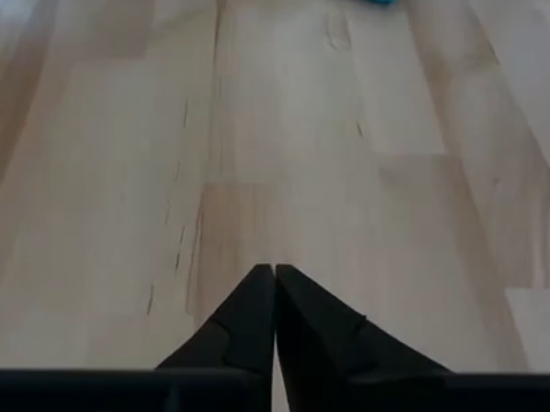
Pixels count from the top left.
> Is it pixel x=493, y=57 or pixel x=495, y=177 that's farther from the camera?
Pixel x=493, y=57.
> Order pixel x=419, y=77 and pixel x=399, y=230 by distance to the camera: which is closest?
Pixel x=399, y=230.
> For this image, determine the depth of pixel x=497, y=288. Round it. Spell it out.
Twenty centimetres.
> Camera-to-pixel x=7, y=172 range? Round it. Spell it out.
Twenty-three centimetres.
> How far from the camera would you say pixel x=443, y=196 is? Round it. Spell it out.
Twenty-three centimetres.
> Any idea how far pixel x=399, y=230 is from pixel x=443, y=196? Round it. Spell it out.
Three centimetres.
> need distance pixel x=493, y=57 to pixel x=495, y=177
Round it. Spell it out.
Ten centimetres.
